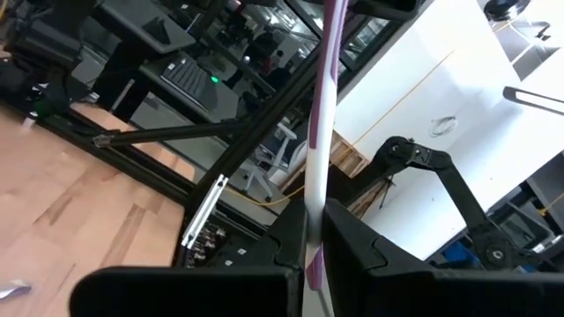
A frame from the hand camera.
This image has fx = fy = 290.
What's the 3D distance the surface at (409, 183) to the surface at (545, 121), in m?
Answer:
approx 1.45 metres
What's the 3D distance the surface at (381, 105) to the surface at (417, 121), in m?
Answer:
approx 0.45 metres
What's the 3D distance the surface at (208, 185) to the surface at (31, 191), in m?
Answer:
approx 0.28 metres
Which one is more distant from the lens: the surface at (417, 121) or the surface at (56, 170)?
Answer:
The farther one is the surface at (417, 121).
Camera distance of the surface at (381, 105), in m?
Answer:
It's about 3.12 metres away.
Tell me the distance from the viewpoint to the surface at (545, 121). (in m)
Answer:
Approximately 2.75 metres.
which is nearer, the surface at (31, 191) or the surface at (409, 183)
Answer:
Closer: the surface at (31, 191)
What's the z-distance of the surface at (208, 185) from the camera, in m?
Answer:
Roughly 0.60 metres from the viewpoint.
